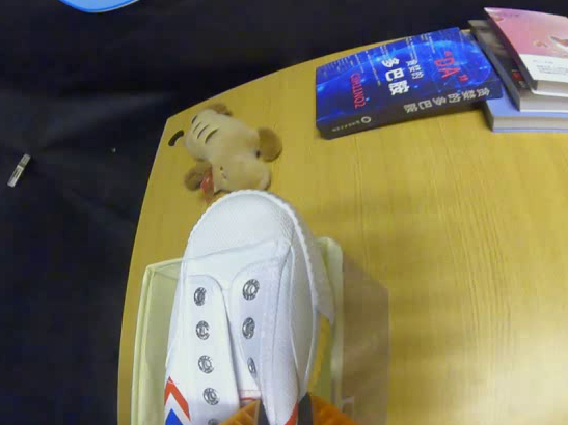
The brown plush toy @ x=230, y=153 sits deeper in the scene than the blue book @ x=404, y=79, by 3.0 inches.
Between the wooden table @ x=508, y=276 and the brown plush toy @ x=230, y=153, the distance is 16.4 inches.
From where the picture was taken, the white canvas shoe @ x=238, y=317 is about 5.6 inches away.
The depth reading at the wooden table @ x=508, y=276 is 11.8 inches.
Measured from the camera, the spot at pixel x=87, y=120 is 32.4 inches away.
